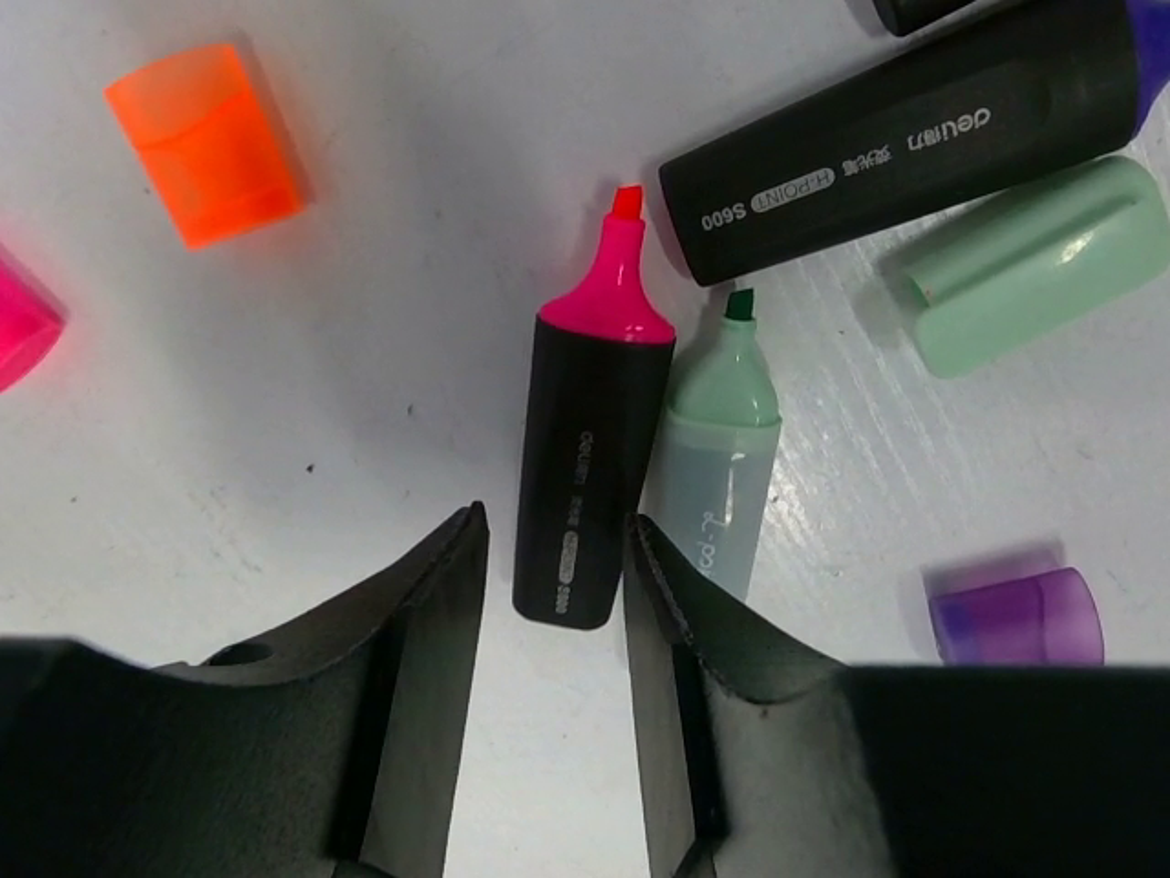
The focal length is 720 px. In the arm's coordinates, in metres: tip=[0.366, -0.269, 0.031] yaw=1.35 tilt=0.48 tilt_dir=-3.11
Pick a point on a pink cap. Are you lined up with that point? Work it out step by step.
Pink cap: at (30, 324)
Going straight down, the gripper lands at: (558, 515)
Offset right in the picture ≈ -0.118 m
Offset up in the picture ≈ 0.037 m
Picture right, in the arm's axes = (cos(yaw), sin(yaw)) = (cos(1.35), sin(1.35)) = (0.219, 0.976)
Picture up, in the arm's axes = (-sin(yaw), cos(yaw)) = (-0.976, 0.219)
Move = offset right × picture right + offset up × picture up = -0.118 × (0.219, 0.976) + 0.037 × (-0.976, 0.219) = (-0.062, -0.107) m
New position = tip + move = (0.366, -0.269) + (-0.062, -0.107) = (0.304, -0.376) m
Distance to move = √((-0.062)² + (-0.107)²) = 0.124 m
Lined up (within 0.02 m)? 0.124 ≥ 0.02, so no
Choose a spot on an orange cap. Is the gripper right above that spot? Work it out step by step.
Orange cap: at (189, 110)
Going straight down, the gripper lands at: (558, 515)
Offset right in the picture ≈ -0.069 m
Offset up in the picture ≈ 0.080 m
Picture right, in the arm's axes = (cos(yaw), sin(yaw)) = (cos(1.35), sin(1.35)) = (0.219, 0.976)
Picture up, in the arm's axes = (-sin(yaw), cos(yaw)) = (-0.976, 0.219)
Move = offset right × picture right + offset up × picture up = -0.069 × (0.219, 0.976) + 0.080 × (-0.976, 0.219) = (-0.093, -0.050) m
New position = tip + move = (0.366, -0.269) + (-0.093, -0.050) = (0.273, -0.319) m
Distance to move = √((-0.093)² + (-0.050)²) = 0.106 m
Lined up (within 0.02 m)? 0.106 ≥ 0.02, so no
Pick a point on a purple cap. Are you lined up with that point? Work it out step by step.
Purple cap: at (1037, 621)
Going straight down, the gripper lands at: (558, 515)
Offset right in the picture ≈ 0.105 m
Offset up in the picture ≈ -0.020 m
Picture right, in the arm's axes = (cos(yaw), sin(yaw)) = (cos(1.35), sin(1.35)) = (0.219, 0.976)
Picture up, in the arm's axes = (-sin(yaw), cos(yaw)) = (-0.976, 0.219)
Move = offset right × picture right + offset up × picture up = 0.105 × (0.219, 0.976) + (-0.020) × (-0.976, 0.219) = (0.043, 0.098) m
New position = tip + move = (0.366, -0.269) + (0.043, 0.098) = (0.409, -0.171) m
Distance to move = √(0.043² + 0.098²) = 0.107 m
Lined up (within 0.02 m)? 0.107 ≥ 0.02, so no
